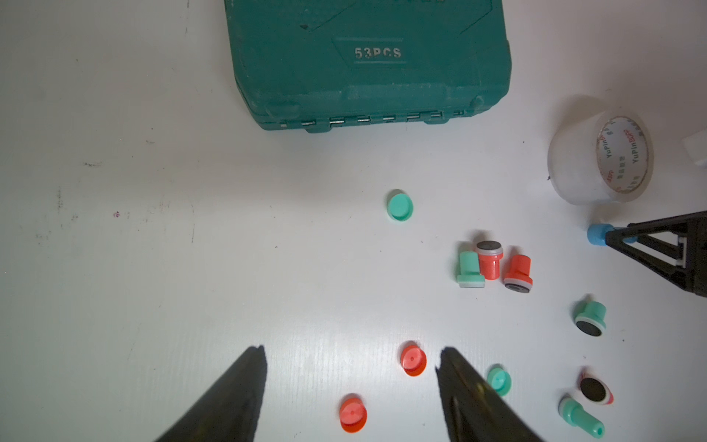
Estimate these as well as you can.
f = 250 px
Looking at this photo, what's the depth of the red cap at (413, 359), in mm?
I'd say 255 mm.
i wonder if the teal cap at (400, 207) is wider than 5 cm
no
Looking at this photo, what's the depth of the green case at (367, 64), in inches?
It's roughly 7.7 in from the lens.
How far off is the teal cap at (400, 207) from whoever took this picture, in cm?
Roughly 25.6 cm.
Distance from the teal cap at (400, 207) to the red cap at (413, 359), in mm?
roughly 147 mm
